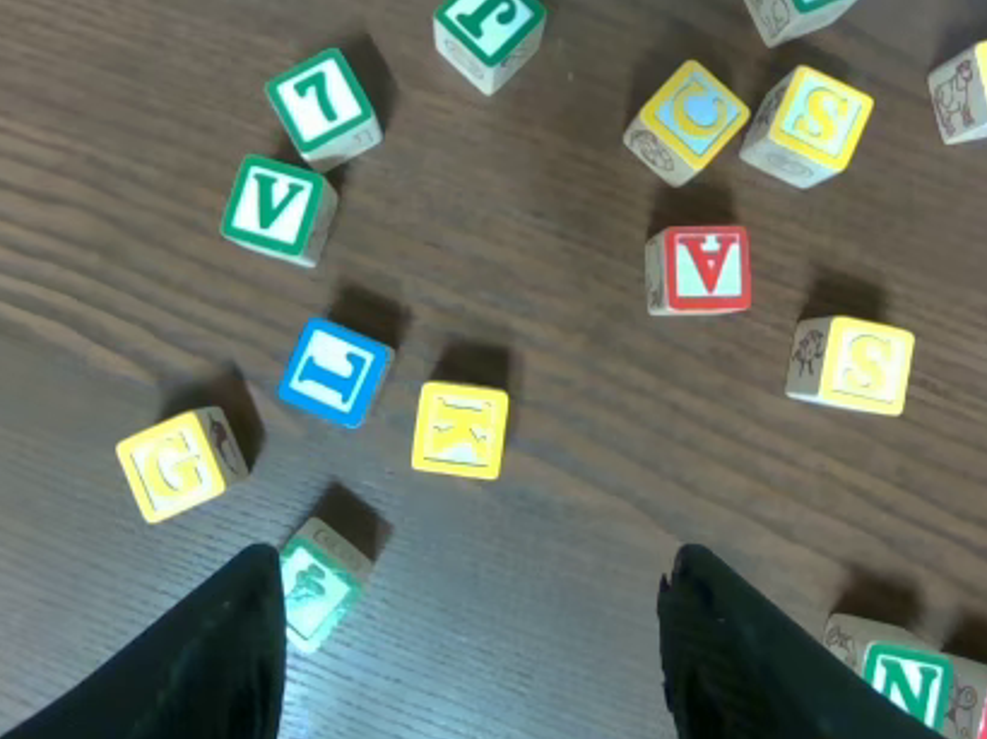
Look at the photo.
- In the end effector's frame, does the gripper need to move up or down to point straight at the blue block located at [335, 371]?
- You'd move down.
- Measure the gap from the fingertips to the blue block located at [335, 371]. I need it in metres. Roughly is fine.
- I estimate 0.18 m.
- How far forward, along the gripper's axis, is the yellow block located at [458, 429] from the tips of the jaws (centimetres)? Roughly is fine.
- 15 cm.
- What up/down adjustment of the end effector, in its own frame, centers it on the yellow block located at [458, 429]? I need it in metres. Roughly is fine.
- Go 0.08 m down.
